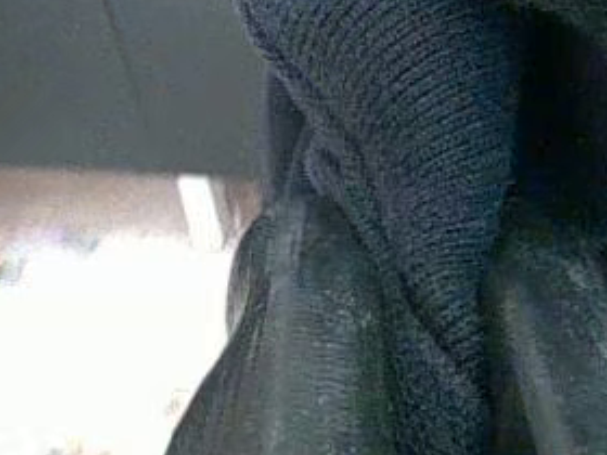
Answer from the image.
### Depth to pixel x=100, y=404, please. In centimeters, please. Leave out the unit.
95.4

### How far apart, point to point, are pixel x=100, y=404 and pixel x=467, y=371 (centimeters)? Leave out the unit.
92.9

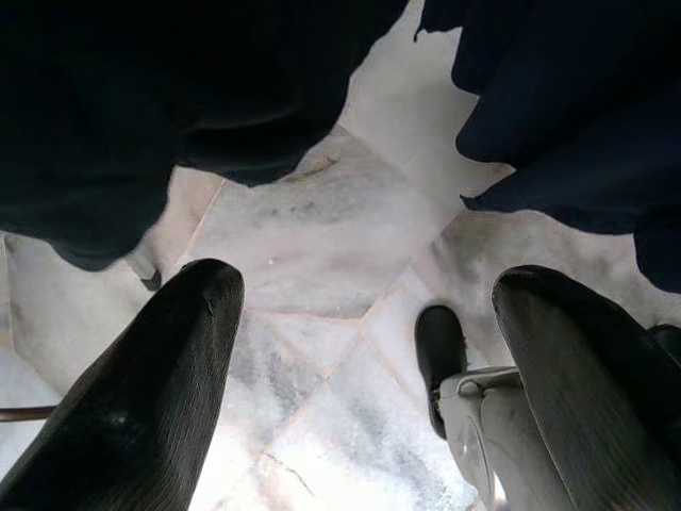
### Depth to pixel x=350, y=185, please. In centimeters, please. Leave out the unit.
64.4

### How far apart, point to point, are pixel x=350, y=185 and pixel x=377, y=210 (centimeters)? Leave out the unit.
5.4

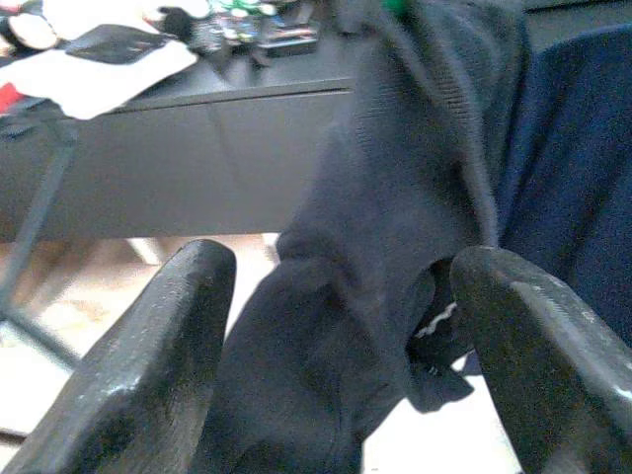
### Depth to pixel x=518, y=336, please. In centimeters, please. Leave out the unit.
7.2

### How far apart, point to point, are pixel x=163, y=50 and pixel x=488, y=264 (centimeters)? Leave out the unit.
71.0

